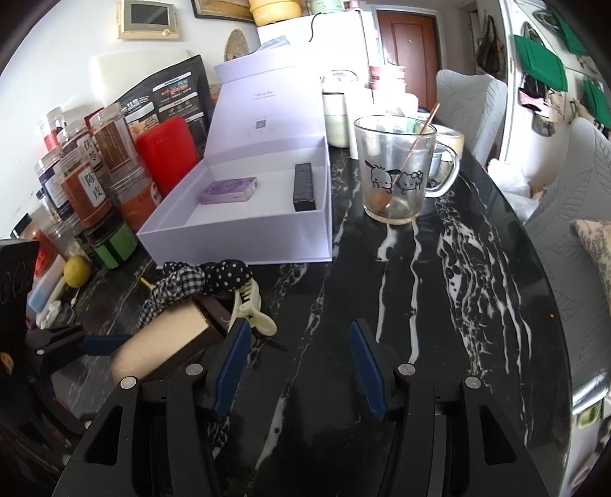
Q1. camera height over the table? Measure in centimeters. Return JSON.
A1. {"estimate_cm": 16.8}

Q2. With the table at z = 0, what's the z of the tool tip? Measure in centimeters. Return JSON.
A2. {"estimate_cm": 5.0}

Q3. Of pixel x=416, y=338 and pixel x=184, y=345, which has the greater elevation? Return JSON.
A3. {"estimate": "pixel x=184, y=345"}

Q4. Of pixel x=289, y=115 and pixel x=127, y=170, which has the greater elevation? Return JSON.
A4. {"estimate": "pixel x=127, y=170"}

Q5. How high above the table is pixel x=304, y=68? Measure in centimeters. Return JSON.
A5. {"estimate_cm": 17.7}

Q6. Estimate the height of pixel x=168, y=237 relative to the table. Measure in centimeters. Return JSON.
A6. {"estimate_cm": 4.7}

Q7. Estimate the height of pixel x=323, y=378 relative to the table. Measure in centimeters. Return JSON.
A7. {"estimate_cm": 0.0}

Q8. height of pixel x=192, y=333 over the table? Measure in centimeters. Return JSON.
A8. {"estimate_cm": 3.9}

